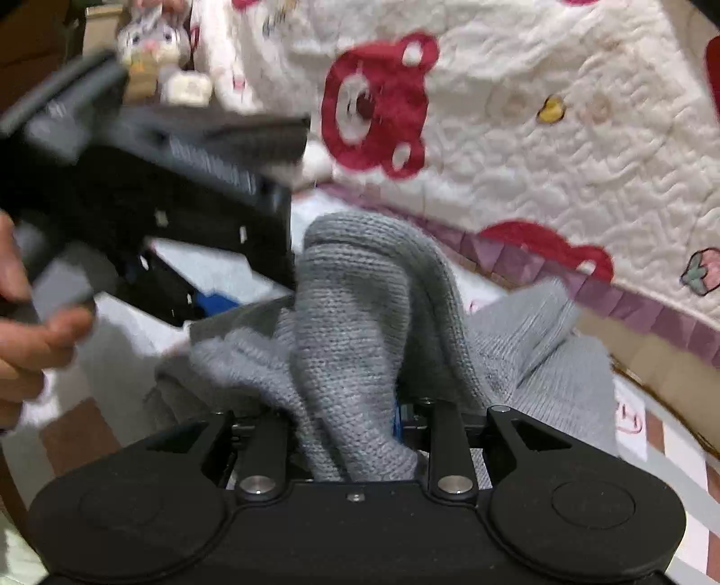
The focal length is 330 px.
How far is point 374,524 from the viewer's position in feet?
0.159

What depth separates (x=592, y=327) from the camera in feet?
1.219

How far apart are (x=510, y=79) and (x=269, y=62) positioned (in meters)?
0.470

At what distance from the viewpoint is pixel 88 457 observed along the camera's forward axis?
0.148 metres

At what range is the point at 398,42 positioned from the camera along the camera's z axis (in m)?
0.369

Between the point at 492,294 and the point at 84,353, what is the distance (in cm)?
44.9

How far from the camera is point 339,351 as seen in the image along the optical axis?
0.288 feet

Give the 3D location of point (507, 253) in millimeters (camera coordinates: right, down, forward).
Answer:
(208, -80, 413)

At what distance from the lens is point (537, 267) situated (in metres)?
0.394

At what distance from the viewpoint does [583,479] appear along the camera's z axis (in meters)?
0.050

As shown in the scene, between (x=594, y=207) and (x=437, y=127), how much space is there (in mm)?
235

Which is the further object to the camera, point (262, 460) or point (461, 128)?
point (461, 128)

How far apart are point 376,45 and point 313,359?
20.52 inches

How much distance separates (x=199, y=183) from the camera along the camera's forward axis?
3.76 inches

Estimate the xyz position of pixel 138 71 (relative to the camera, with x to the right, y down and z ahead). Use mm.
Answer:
(-441, -494, 437)

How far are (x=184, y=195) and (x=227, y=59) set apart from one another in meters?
0.731

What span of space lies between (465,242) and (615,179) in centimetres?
23.4

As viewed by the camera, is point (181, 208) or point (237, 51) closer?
point (181, 208)

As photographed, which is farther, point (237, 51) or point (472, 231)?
point (237, 51)

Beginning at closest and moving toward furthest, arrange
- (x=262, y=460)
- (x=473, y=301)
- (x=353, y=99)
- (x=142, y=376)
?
(x=262, y=460) → (x=142, y=376) → (x=473, y=301) → (x=353, y=99)

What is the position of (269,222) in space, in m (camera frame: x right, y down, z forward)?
(-0.030, -0.032, 0.112)

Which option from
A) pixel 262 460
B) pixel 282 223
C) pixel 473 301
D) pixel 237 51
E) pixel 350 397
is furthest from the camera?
pixel 237 51

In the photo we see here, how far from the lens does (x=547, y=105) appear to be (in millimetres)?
299
